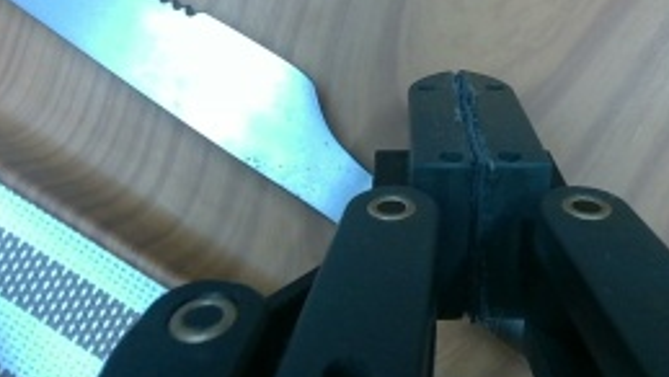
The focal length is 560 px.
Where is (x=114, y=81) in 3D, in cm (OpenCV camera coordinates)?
(-4.4, -2.2, 12.0)

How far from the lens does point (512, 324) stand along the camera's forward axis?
0.099m

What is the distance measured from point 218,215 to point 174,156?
1.5 centimetres

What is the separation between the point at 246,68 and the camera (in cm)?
11.5

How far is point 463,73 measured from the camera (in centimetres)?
9.4

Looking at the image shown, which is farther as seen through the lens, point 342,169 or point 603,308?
point 342,169

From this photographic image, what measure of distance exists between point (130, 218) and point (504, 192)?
0.074 meters

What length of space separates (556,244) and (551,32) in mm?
58

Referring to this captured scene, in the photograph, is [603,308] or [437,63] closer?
[603,308]

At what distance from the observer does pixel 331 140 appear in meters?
0.112

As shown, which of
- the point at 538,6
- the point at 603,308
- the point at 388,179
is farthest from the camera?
the point at 538,6

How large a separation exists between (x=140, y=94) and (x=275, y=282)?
4.7 centimetres

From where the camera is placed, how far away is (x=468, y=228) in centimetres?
8.1

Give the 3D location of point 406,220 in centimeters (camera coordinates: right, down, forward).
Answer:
(0.9, 0.4, 7.2)

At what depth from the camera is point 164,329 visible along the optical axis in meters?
0.063

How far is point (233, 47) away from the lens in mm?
116

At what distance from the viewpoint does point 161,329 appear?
6.3cm

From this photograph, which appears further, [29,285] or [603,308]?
[29,285]

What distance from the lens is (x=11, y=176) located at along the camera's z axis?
11.5cm

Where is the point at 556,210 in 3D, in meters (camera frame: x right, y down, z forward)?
(0.029, 0.003, 0.071)

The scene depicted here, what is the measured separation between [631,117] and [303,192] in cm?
6.7

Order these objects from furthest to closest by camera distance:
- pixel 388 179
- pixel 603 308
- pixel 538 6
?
pixel 538 6 > pixel 388 179 > pixel 603 308
